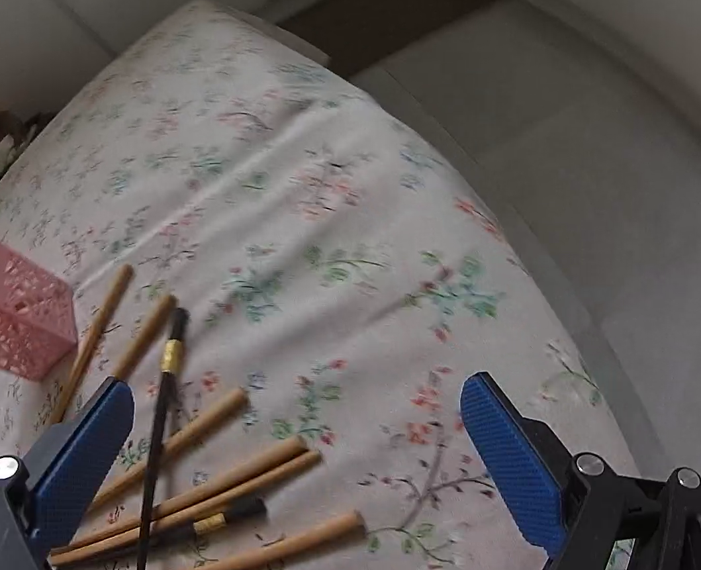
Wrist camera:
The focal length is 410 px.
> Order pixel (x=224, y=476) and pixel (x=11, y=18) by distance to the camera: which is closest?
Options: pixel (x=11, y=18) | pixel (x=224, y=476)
pixel (x=224, y=476)
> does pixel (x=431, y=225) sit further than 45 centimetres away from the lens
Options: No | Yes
No
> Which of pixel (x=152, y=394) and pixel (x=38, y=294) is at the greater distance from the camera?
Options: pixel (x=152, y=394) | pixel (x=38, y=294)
pixel (x=38, y=294)
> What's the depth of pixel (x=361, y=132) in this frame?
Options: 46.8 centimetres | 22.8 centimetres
22.8 centimetres
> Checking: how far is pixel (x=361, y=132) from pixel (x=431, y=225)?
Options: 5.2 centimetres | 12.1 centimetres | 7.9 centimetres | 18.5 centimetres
7.9 centimetres
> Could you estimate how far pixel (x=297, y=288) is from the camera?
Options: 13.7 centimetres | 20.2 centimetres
20.2 centimetres
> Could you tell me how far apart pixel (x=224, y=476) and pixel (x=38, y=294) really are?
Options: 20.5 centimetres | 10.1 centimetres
20.5 centimetres
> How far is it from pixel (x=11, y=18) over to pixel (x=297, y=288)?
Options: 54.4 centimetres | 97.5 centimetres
97.5 centimetres
